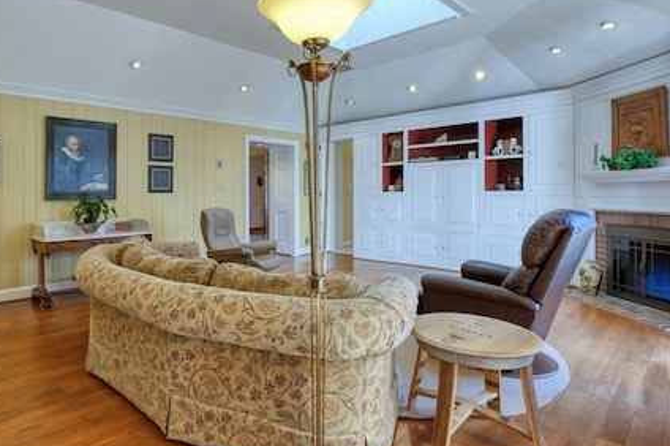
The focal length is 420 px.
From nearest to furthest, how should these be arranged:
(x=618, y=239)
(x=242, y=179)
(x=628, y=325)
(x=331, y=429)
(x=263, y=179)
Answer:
(x=331, y=429)
(x=628, y=325)
(x=618, y=239)
(x=242, y=179)
(x=263, y=179)

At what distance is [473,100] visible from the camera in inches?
255

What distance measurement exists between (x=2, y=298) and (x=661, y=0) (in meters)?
6.82

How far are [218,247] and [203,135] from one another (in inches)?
82.0

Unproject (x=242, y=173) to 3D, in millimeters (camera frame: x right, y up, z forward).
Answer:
(-1592, 849, 6831)

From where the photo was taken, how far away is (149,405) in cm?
217

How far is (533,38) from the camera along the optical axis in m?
4.87

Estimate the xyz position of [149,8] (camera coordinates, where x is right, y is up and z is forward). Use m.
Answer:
(-1.84, 2.12, 3.75)

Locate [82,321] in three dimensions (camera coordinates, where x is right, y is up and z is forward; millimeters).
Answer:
(-2400, -934, 3715)

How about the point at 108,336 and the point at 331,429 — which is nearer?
the point at 331,429

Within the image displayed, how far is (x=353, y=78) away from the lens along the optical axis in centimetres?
642

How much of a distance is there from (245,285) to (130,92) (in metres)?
4.16

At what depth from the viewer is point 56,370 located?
268 centimetres

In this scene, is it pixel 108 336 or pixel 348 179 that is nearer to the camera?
pixel 108 336

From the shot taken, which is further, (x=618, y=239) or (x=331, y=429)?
(x=618, y=239)

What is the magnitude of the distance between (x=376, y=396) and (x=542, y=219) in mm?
1781

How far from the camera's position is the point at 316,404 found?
161cm

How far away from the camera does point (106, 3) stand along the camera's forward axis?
3.60 m

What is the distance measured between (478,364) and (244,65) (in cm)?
485

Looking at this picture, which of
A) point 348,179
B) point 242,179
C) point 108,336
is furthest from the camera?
point 348,179

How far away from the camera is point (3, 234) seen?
13.8 feet

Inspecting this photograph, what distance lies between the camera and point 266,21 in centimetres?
419

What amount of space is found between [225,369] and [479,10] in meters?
4.10
